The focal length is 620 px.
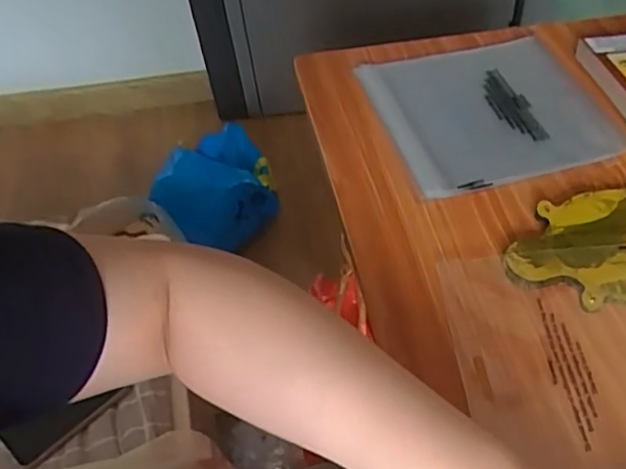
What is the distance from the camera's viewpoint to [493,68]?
2.070 ft

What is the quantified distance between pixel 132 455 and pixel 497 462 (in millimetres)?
494

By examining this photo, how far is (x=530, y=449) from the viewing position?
35.2 cm

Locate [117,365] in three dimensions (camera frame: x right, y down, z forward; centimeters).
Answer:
(-9.9, 7.0, 34.0)

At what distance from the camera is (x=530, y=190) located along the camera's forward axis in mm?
504

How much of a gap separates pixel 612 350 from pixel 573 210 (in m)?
0.129

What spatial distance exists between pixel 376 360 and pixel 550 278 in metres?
0.176

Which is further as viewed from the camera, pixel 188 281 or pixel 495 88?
pixel 495 88

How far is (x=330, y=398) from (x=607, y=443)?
18.0 cm

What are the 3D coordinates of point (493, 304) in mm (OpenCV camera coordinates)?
(129, 50, 420)

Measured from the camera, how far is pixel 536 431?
1.180 feet

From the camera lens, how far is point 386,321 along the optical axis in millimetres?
450

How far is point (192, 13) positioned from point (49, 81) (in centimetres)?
44.3

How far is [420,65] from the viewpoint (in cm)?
64.0

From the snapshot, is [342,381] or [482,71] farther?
[482,71]

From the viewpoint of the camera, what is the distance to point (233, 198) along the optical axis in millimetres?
1505

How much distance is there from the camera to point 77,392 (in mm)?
323

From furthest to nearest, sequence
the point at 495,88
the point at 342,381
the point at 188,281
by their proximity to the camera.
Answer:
the point at 495,88 → the point at 188,281 → the point at 342,381

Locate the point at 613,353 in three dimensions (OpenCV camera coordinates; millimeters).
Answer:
(206, 82, 388)

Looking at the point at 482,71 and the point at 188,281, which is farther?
the point at 482,71

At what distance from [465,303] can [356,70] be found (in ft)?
0.965

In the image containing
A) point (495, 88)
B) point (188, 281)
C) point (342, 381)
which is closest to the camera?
point (342, 381)

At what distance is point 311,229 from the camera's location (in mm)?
1880
